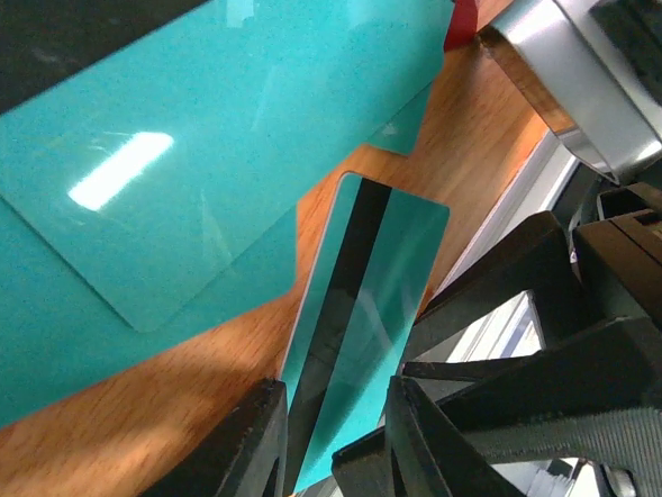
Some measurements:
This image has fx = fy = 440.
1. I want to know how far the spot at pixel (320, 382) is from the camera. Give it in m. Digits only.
0.108
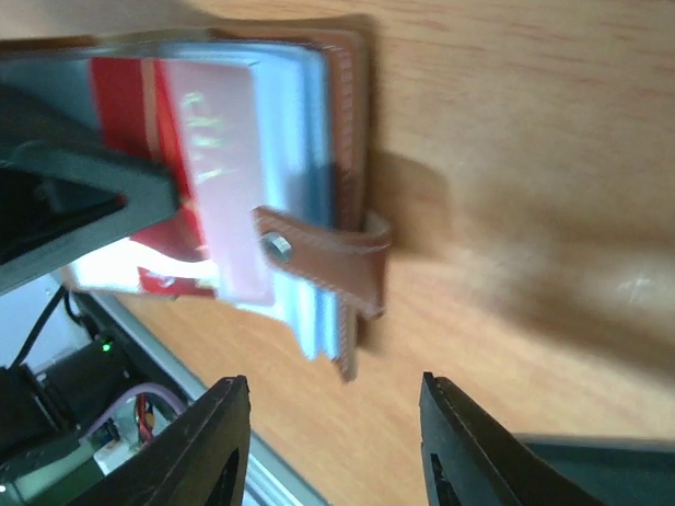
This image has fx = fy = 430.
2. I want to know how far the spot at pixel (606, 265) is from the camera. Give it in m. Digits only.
0.080
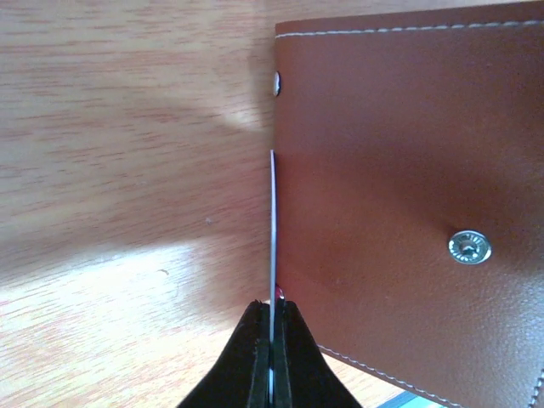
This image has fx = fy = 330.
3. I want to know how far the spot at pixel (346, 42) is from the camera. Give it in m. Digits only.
0.083
